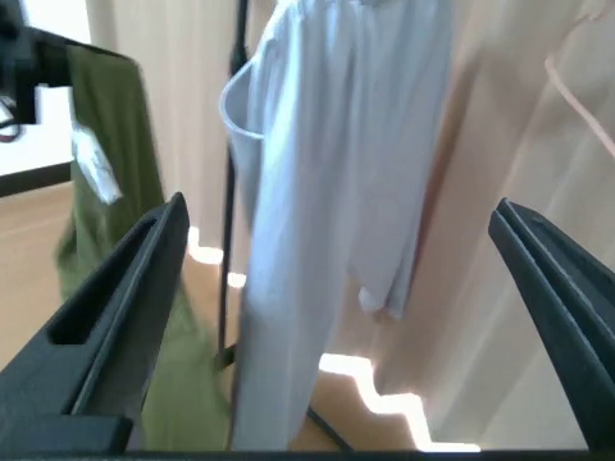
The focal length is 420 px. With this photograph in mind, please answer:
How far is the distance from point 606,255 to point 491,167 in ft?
0.73

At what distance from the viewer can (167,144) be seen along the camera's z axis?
131.0 centimetres

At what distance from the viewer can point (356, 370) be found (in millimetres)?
1115

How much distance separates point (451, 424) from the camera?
1.00m

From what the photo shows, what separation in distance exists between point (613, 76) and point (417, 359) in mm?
700

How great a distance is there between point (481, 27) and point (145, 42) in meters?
0.90

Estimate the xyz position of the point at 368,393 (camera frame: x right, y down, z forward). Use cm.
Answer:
(15.6, 41.8, 106.4)

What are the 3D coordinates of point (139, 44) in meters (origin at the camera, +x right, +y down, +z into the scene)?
(-0.469, -0.519, 1.173)

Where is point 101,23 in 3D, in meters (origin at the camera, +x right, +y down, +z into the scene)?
(-0.608, -0.612, 1.244)

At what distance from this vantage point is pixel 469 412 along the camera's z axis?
0.96 meters

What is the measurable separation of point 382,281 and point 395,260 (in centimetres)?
5.0

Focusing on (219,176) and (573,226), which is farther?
(219,176)

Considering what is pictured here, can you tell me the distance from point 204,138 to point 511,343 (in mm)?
910

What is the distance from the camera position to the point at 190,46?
1041mm

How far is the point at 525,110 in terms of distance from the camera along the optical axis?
2.100 feet

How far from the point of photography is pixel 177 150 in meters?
1.28

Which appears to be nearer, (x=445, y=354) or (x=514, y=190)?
(x=514, y=190)

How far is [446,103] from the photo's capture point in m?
0.71

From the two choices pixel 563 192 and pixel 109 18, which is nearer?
pixel 563 192

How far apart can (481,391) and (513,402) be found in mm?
68

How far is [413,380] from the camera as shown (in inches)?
40.87
